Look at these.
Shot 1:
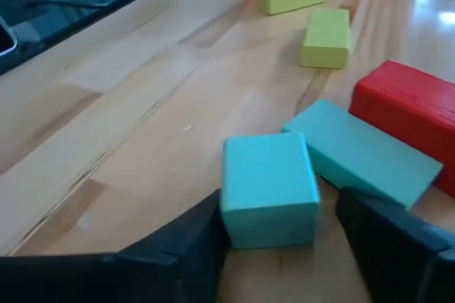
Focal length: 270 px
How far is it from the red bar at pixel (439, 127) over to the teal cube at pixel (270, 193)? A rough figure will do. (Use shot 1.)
Roughly 0.06 meters

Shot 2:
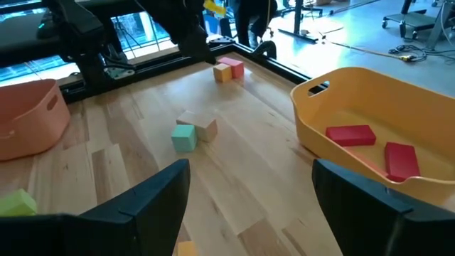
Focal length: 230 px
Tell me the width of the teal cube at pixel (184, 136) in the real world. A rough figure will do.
Roughly 0.04 meters

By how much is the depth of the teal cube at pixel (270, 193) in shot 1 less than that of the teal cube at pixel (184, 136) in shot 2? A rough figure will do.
0.26 meters

